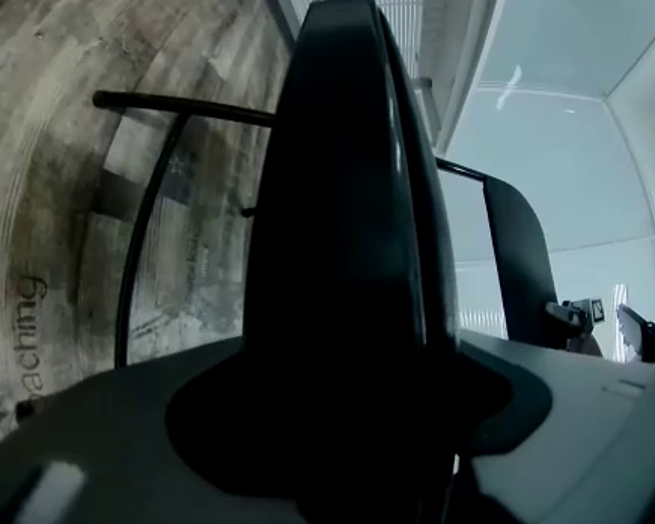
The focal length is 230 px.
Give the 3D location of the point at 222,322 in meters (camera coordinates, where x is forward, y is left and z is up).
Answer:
(0.539, 0.255, -0.152)

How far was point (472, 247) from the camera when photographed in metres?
0.997

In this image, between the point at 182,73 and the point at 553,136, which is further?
the point at 553,136

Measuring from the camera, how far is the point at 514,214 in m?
0.386

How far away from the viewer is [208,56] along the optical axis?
1.293 feet

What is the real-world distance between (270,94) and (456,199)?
101.3 centimetres

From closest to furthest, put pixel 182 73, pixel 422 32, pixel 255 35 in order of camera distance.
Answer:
pixel 182 73
pixel 255 35
pixel 422 32

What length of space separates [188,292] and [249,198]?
0.327 m

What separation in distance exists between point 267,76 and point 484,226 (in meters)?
1.207

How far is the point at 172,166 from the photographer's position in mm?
381

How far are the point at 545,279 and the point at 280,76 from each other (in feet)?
3.784

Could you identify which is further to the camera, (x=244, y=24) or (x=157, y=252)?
(x=244, y=24)

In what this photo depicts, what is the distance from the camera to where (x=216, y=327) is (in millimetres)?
517

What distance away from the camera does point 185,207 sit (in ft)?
1.402

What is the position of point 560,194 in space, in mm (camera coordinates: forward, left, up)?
(854, -1315, 323)

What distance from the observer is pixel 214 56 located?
1.355ft

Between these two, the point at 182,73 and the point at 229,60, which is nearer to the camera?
the point at 182,73

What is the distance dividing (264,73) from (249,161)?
375mm

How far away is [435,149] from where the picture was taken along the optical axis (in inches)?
38.28

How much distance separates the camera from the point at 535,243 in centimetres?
38.7

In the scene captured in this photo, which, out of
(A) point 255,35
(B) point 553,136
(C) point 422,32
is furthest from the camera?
(B) point 553,136

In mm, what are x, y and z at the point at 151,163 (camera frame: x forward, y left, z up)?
(335, 323, 161)

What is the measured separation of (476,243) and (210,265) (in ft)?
3.694
